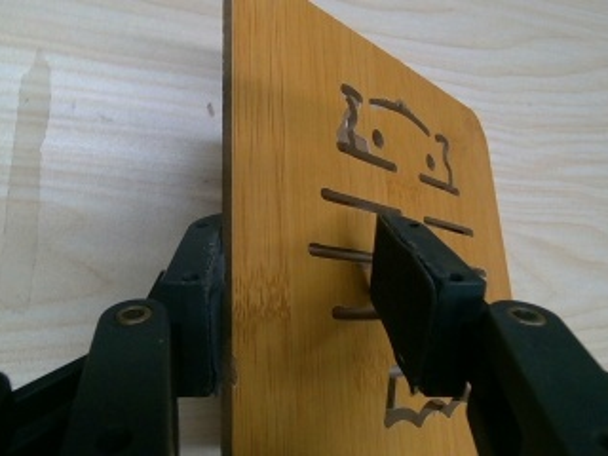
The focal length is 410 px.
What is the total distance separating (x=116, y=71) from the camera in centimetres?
14.4

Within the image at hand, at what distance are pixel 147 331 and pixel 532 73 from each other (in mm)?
233

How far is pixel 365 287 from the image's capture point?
111 millimetres

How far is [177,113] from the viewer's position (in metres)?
0.149

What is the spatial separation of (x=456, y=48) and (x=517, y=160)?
0.062m

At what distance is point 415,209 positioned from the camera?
14.3 centimetres

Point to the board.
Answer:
(293, 143)

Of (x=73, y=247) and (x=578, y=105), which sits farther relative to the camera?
(x=578, y=105)

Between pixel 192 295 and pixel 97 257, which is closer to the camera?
pixel 192 295

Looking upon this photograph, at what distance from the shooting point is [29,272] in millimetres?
120

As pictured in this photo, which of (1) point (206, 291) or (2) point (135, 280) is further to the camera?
(2) point (135, 280)

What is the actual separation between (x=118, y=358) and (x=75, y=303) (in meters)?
0.078

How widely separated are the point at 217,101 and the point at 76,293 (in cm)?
8.5

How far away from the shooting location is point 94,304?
12.4cm

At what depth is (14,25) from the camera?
5.31 inches

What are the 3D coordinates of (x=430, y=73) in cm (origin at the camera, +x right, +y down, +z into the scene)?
(5.8, -7.2, 19.7)

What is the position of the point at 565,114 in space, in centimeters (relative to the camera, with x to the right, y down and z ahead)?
(13.3, -5.8, 22.2)

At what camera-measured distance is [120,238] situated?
131mm
